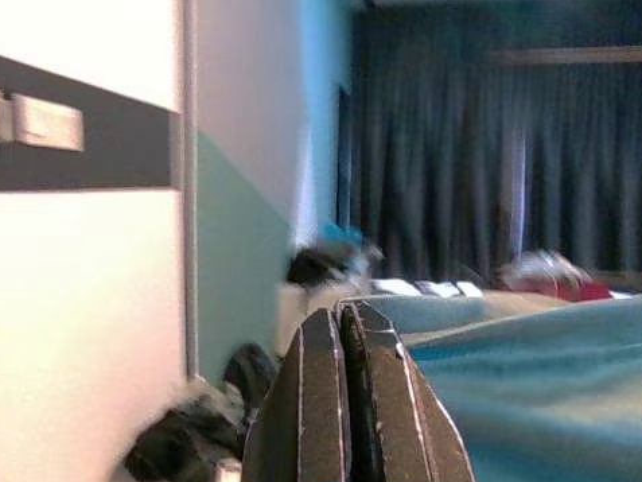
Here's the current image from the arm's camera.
[request] How much larger is the depth of the point at 37,84 than that of the point at 311,329?
[reply] approximately 30.0 inches
[request] Is the point at 61,88 less than 20 inches out from the lens?
[reply] no
[request] Check: the point at 365,343 nearer than 4 inches to camera?
[reply] yes
[request] Judge whether the point at 319,325 lies more than 5.2 inches away from the camera.
[reply] no
